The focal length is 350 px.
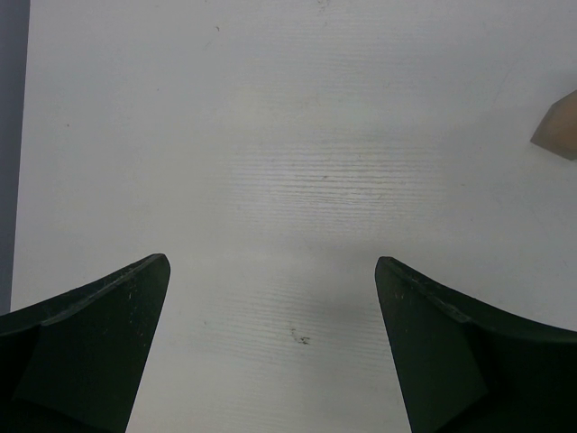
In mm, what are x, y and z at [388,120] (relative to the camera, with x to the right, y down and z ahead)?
(79, -78, 268)

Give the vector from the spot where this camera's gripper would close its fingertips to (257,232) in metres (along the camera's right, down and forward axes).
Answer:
(-0.017, -0.009, 0.138)

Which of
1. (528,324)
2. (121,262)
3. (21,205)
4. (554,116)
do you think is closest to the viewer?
(528,324)

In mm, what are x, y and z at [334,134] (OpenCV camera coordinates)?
(39, -68, 276)

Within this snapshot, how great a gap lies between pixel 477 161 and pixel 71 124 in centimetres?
34.9

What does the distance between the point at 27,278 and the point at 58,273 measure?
35mm

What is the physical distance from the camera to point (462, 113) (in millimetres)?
258

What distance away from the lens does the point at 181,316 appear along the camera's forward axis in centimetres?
30.0

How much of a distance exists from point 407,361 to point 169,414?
0.266m

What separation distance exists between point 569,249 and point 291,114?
0.224 meters

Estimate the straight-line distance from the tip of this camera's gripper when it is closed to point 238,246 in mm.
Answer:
145

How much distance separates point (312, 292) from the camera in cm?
27.8

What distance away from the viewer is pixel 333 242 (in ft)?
0.904

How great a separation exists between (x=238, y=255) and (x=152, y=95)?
6.30 inches

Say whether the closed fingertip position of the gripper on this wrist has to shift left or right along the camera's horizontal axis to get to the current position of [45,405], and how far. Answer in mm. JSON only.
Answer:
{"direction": "left", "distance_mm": 46}

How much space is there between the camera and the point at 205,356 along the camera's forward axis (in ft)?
0.972

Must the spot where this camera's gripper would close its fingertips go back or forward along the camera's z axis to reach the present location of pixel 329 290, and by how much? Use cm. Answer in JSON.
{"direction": "forward", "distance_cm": 12.6}

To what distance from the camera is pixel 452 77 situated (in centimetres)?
26.0

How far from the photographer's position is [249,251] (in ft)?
0.947

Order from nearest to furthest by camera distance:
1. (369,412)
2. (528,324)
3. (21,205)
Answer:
(528,324)
(369,412)
(21,205)

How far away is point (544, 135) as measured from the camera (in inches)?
9.30

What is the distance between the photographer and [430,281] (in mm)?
110

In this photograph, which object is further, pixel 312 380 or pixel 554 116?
pixel 312 380

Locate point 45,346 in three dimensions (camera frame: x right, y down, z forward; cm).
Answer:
(-5.1, 2.7, 7.4)

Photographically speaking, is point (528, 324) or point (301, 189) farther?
point (301, 189)

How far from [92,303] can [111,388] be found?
0.094ft

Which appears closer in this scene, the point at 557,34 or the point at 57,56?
the point at 557,34
